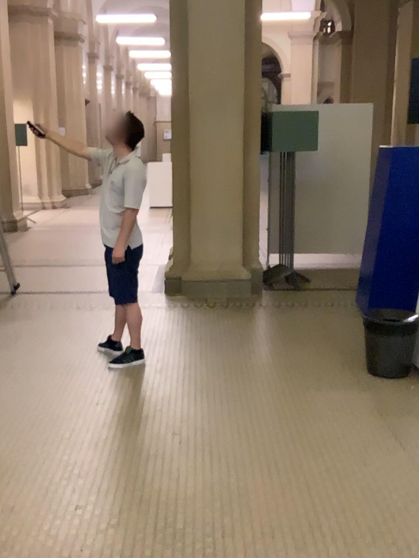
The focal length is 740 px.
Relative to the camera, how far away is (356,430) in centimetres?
394

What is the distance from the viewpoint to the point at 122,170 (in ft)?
15.8

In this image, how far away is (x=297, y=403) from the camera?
14.3 ft

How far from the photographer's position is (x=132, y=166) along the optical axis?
4.84 metres

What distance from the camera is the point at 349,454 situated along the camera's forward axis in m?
3.63

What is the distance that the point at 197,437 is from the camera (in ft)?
12.7

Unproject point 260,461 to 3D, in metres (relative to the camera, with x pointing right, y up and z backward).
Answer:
(0.25, -0.89, -3.57)

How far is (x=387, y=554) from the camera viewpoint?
9.04 ft

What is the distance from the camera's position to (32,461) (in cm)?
356

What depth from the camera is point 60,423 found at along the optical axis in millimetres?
4048
